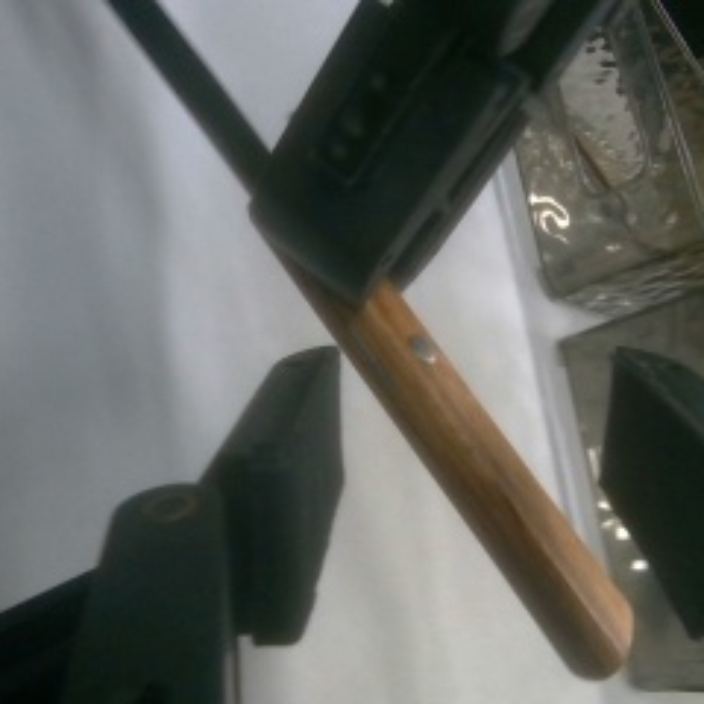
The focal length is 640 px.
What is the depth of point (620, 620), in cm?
9.8
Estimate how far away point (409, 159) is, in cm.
8.8
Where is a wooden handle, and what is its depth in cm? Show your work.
Position in the image: (552, 570)
Endpoints: (436, 477), (498, 432)
Apparent size = √((498 − 436)² + (477 − 432)²) = 77 px
True size ≈ 1.3 cm
Depth = focal length × true size ÷ apparent size = 640 × 1.3 ÷ 77 = 10.8 cm
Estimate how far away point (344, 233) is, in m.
0.094
